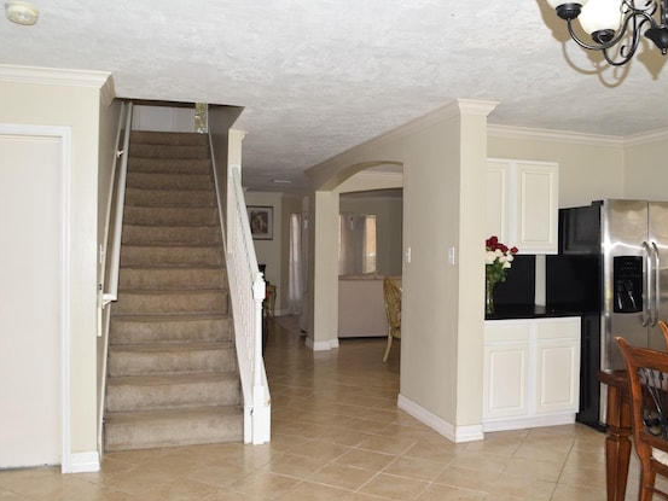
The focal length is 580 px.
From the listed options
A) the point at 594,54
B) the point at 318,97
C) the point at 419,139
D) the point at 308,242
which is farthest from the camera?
the point at 308,242

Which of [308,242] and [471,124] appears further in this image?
[308,242]

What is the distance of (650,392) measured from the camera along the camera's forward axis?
2.42 metres

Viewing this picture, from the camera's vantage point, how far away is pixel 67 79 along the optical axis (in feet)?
11.1

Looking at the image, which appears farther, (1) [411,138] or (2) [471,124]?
(1) [411,138]

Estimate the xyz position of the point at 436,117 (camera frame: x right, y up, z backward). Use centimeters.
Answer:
(76, 98, -424)

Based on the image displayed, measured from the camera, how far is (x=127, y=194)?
5973mm

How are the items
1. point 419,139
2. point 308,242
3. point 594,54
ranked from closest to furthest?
point 594,54
point 419,139
point 308,242

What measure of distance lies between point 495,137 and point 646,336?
6.39 feet

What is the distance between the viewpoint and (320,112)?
4345mm

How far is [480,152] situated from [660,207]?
1.56 m

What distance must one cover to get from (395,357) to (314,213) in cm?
216

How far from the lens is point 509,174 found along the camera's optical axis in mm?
4488

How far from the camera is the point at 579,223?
4.57 meters

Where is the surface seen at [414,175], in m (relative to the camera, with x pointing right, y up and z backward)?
(0.66, 0.61, -4.69)

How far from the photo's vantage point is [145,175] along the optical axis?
625 cm

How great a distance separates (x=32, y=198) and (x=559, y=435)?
12.9 feet

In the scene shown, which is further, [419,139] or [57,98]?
[419,139]

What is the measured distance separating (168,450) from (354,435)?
51.4 inches

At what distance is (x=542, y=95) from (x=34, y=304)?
11.3 ft

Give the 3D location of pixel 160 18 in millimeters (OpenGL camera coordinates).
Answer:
(-763, 1018, -2543)

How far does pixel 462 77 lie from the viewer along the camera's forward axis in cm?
338

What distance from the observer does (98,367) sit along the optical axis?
147 inches
